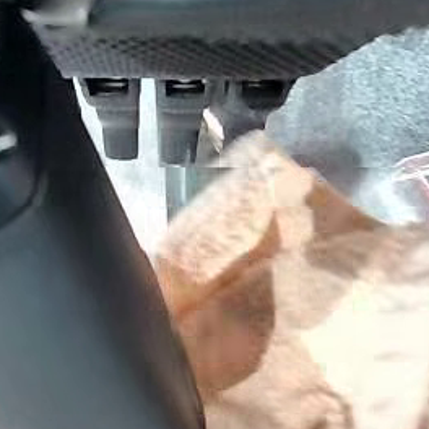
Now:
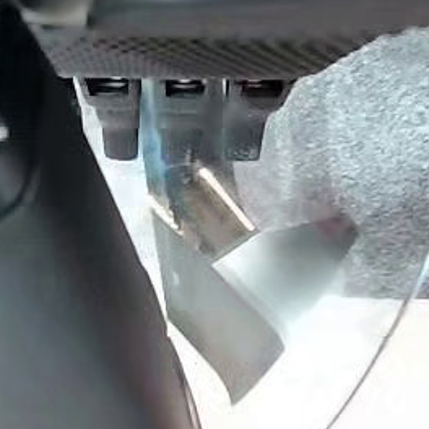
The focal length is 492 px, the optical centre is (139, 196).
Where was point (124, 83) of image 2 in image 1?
on the gripper
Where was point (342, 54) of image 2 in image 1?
on the gripper
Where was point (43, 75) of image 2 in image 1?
on the gripper
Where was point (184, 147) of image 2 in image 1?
on the gripper
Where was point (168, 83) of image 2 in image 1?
on the gripper
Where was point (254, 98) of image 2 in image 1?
on the gripper
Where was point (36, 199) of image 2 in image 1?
on the gripper
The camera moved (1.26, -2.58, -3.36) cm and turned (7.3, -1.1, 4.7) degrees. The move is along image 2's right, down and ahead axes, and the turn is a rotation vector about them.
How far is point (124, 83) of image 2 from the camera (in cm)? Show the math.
In image 1: it moves with the camera, so can't triangulate
Depth ≈ 12.1 cm
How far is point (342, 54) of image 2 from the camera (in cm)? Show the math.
In image 1: it moves with the camera, so can't triangulate
Depth ≈ 7.8 cm
